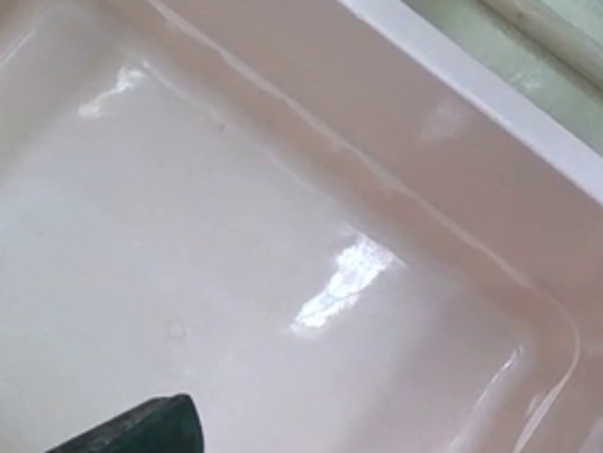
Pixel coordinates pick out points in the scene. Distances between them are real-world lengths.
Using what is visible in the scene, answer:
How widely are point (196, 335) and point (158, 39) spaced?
0.12 metres

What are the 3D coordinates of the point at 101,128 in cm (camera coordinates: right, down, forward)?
(-7.3, -3.7, 40.0)

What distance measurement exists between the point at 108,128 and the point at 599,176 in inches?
8.32

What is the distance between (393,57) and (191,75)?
0.15 m

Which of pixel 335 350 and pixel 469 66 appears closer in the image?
pixel 469 66

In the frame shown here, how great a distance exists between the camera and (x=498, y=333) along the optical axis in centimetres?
38.6

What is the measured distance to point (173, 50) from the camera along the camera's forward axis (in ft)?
1.30

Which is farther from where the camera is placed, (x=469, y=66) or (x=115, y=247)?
(x=115, y=247)

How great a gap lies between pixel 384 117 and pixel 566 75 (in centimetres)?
13.0

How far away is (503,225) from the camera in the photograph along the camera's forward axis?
1.063 ft

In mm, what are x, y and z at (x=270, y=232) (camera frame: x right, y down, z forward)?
(-10, 2, 395)

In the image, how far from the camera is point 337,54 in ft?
0.97

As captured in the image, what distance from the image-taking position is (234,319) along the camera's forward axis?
15.33 inches

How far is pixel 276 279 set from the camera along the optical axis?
0.39 m

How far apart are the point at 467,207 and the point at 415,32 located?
94 mm

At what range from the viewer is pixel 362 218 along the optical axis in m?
0.39

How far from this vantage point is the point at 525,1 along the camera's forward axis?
15.84 inches

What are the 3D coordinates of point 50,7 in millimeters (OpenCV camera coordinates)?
(-92, -83, 403)

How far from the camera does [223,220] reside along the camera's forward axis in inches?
15.56

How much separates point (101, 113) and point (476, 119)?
184 mm
